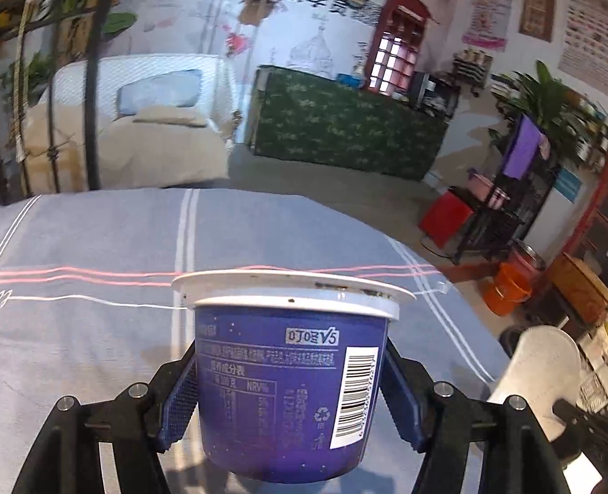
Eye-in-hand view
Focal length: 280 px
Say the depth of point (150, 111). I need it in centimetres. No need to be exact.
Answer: 110 centimetres.
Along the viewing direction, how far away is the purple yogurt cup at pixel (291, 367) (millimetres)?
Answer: Roughly 70 millimetres from the viewpoint.
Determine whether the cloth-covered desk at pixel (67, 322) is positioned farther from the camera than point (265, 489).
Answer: yes
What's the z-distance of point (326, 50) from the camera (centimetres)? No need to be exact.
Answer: I'd say 201 centimetres.
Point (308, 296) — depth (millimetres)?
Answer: I'd say 74 millimetres.
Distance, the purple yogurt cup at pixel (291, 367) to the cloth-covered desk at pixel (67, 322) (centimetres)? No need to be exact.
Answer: Estimated: 25 centimetres.
